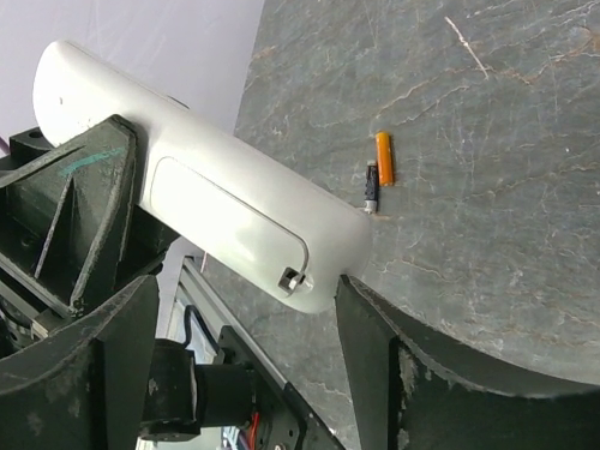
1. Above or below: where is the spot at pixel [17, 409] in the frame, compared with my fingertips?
The spot at pixel [17, 409] appears below the fingertips in the frame.
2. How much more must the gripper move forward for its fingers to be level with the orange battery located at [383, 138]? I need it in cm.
Still 20.7 cm.
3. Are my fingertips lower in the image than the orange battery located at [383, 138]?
Yes.
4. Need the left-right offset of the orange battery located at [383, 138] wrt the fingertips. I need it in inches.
Close to 4.2 in right.
